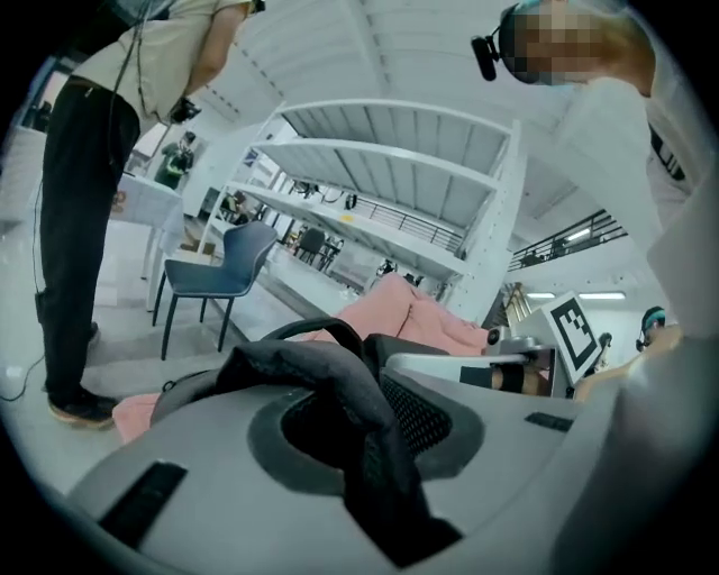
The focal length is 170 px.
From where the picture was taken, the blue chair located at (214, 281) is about 0.74 m away.
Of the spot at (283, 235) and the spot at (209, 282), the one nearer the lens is the spot at (209, 282).
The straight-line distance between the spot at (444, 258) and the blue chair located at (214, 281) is 1.11 m.
